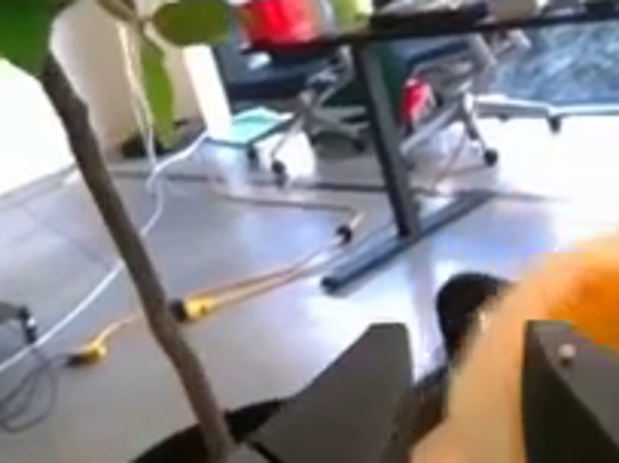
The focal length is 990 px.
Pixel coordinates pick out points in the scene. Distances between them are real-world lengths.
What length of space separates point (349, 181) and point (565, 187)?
1.313m

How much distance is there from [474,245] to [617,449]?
3.722m

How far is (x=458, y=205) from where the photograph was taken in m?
4.271

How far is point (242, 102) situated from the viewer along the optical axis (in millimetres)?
6503

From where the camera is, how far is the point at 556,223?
373.0 centimetres

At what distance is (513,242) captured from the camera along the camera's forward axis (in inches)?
144.65

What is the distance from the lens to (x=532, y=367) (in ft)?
0.322

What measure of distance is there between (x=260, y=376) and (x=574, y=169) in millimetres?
1931

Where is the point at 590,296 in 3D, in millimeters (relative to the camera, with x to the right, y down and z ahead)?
(34, 8, 117)

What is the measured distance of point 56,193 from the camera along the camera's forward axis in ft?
18.800

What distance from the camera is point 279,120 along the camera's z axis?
20.224 feet

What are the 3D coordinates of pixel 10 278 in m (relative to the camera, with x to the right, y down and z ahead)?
(-1.402, 0.219, 4.798)

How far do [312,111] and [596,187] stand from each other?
2410mm

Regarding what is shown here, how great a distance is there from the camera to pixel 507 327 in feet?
0.387

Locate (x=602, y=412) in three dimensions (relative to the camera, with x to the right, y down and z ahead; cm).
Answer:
(2.4, 1.5, 7.9)

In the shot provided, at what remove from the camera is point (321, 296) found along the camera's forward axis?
3.676 m

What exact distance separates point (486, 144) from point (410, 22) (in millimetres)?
2237
